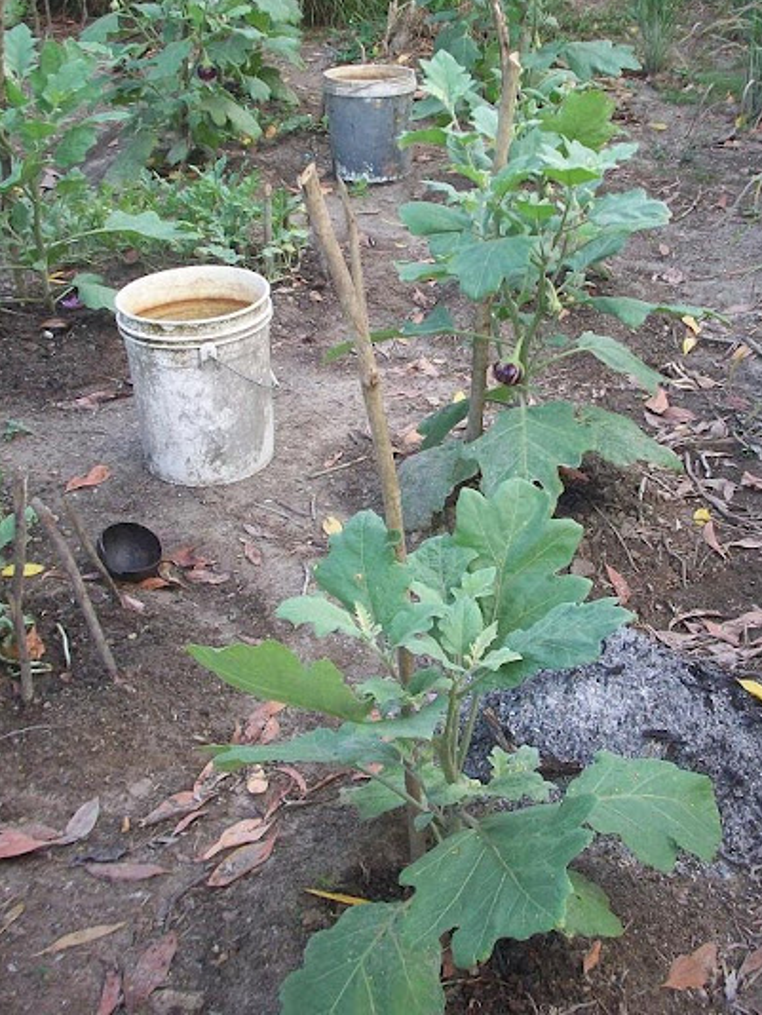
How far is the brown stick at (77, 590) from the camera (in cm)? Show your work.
Opposite edges: (38, 498), (119, 681)
Actual size ≈ 42.4 cm
Apparent size = √((119 - 38)² + (681 - 498)²) = 200 px
Focal length ≈ 1210 px
Distance from the camera = focal length × actual size / apparent size = 1210 × 42.4 / 200 = 256.5 cm
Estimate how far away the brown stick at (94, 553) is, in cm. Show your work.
Opposite edges: (63, 501), (121, 605)
Actual size ≈ 28.0 cm
Apparent size = √((121 - 63)² + (605 - 501)²) = 119 px
Distance from the camera = focal length × actual size / apparent size = 1210 × 28.0 / 119 = 284.7 cm
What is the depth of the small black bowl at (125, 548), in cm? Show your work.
Opposite edges: (97, 551), (162, 551)
Actual size ≈ 16.2 cm
Apparent size = 162 - 97 = 65 px
Distance from the camera = focal length × actual size / apparent size = 1210 × 16.2 / 65 = 301.6 cm
